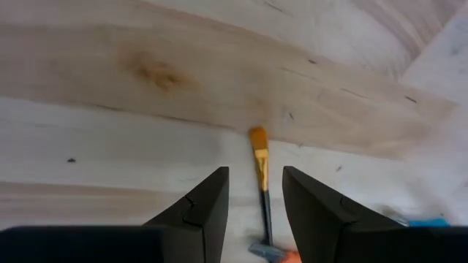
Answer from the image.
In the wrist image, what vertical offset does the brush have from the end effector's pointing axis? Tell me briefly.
1.6 centimetres up relative to the gripper axis.
